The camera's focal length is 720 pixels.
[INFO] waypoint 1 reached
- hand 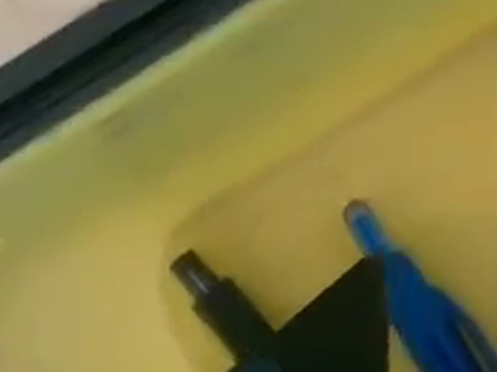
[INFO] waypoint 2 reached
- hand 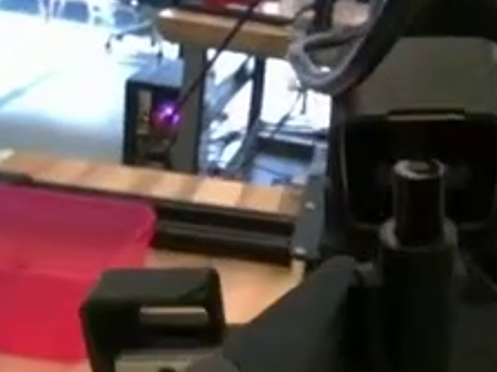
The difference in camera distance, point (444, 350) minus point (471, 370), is -6.9 centimeters.
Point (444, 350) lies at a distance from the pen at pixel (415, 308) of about 0.9 centimeters.
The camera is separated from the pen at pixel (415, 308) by 9.6 centimeters.
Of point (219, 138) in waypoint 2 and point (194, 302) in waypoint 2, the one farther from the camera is point (219, 138) in waypoint 2.
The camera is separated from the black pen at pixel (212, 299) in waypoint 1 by 15.0 centimeters.
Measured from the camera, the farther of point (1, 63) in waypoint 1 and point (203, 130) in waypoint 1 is point (1, 63) in waypoint 1.
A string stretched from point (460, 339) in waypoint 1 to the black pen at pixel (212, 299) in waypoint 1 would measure 5.0 centimeters.
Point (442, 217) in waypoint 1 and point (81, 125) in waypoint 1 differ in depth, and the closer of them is point (81, 125) in waypoint 1.
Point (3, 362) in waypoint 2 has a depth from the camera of 50.3 centimeters.
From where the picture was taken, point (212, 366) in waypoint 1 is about 15.4 centimeters away.
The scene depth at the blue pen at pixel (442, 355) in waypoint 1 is 13.9 centimeters.
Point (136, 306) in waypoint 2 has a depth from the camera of 19.8 centimeters.
